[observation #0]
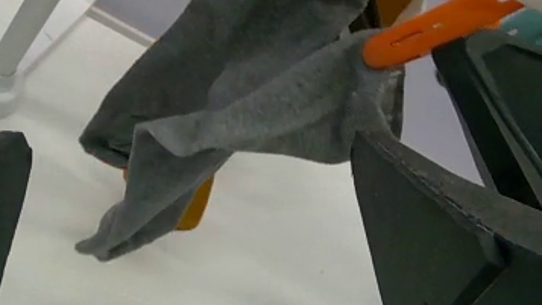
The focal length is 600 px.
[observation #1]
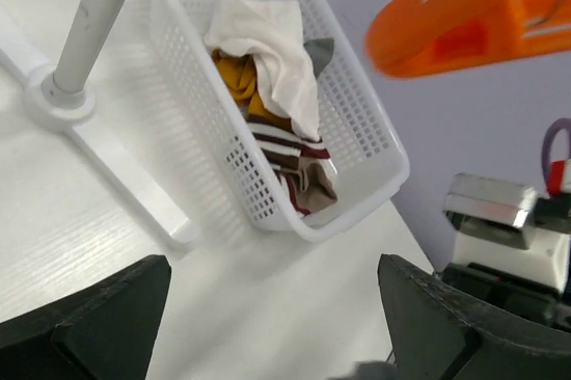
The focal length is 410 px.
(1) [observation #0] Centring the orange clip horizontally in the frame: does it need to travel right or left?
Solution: Left
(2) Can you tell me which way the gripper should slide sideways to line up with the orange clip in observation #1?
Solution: Right
